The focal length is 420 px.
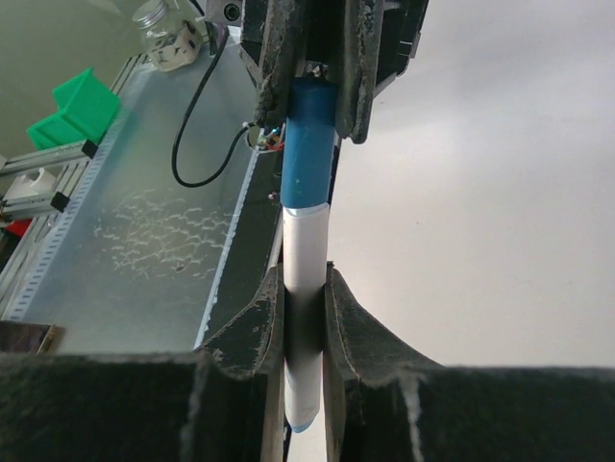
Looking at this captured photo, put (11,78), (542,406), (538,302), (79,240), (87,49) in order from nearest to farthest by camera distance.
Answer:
(542,406)
(538,302)
(79,240)
(11,78)
(87,49)

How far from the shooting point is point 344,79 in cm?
8.7

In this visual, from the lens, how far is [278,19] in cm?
8.2

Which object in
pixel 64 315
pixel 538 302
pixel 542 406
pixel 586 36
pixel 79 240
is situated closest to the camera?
pixel 542 406

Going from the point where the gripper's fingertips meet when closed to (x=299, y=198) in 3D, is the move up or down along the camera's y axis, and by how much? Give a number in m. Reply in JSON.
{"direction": "up", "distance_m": 0.025}

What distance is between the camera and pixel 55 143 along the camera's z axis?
82.1 cm

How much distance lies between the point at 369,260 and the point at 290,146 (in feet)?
1.10

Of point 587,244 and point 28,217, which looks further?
point 28,217

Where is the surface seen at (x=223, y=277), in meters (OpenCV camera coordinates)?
(-0.099, 0.055, 0.487)

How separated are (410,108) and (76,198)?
22.81 inches

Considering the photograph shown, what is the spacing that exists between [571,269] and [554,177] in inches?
3.81

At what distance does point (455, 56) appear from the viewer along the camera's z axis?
534 mm

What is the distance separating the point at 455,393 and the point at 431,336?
1.144ft

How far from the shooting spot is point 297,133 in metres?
0.10

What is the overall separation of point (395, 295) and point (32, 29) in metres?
2.19

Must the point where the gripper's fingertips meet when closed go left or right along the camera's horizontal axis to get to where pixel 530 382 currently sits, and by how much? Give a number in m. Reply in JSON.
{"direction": "right", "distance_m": 0.019}

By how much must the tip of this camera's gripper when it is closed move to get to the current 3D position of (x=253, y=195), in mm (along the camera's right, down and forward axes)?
(-70, -63, 391)

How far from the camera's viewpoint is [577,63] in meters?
0.45

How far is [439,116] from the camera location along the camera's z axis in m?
0.49

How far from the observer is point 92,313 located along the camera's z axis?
1.799 ft

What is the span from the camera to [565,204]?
37.3 cm

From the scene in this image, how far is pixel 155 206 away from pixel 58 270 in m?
0.18

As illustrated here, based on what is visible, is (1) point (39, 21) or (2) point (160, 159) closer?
(2) point (160, 159)

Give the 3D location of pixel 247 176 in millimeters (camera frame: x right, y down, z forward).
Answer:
(-82, -74, 566)

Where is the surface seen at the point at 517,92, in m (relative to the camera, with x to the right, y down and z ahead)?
(0.236, -0.155, 0.461)

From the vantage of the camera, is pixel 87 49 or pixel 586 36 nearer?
pixel 586 36

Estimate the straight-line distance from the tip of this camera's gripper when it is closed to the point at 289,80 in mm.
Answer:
78
